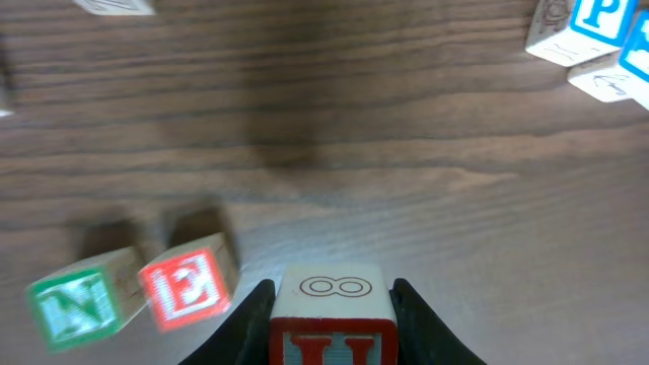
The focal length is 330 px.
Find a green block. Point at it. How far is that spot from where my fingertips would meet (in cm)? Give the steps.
Where the fingertips would meet: at (323, 299), depth ≈ 9.5 cm
Green block: at (77, 315), depth ≈ 13.5 cm
Ahead = object depth - fingertip depth = 13.5 - 9.5 = 4.0 cm
Right of the fingertips ≈ -10.2 cm
Down from the fingertips ≈ 2.1 cm
Total distance = √(ahead² + right² + down²) = √(4.0² + (-10.2)² + 2.1²) = 11.2 cm
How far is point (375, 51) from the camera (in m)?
0.174
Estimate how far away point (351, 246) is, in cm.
17.9
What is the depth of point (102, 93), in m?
0.159
